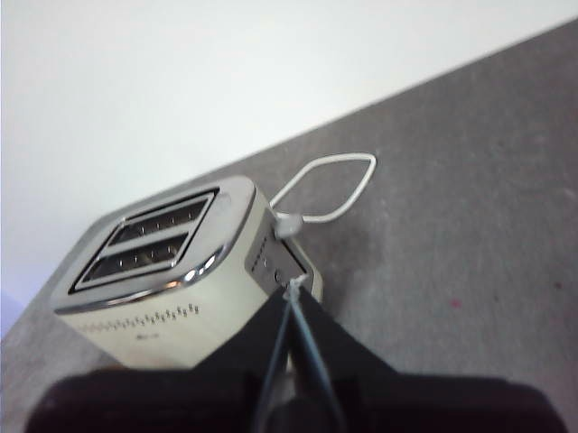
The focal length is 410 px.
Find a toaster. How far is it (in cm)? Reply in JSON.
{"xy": [169, 274], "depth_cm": 35.2}
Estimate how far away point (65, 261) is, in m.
1.038
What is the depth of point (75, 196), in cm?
107.1
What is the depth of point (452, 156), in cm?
56.8
